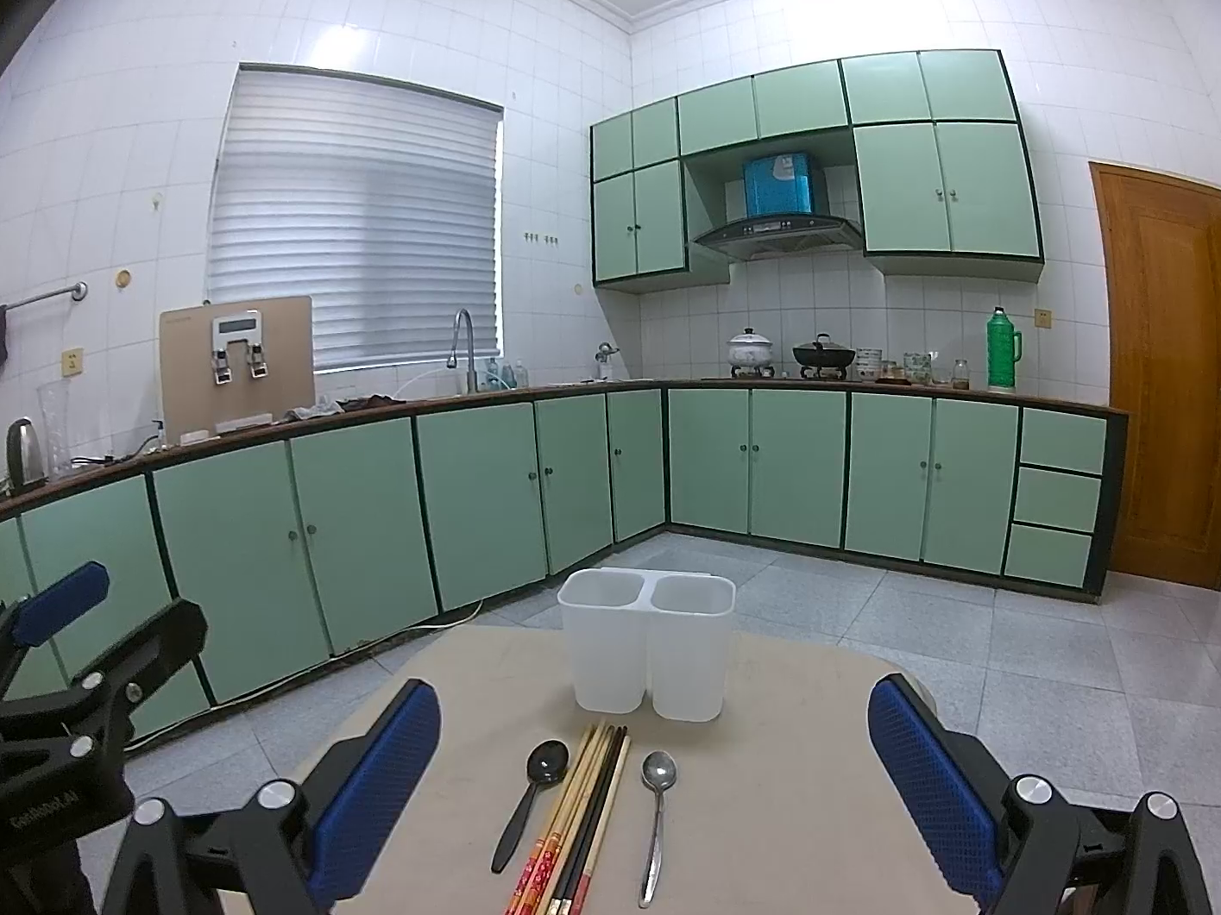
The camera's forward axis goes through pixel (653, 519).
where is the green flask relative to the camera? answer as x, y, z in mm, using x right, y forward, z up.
(1371, 1674, 750)
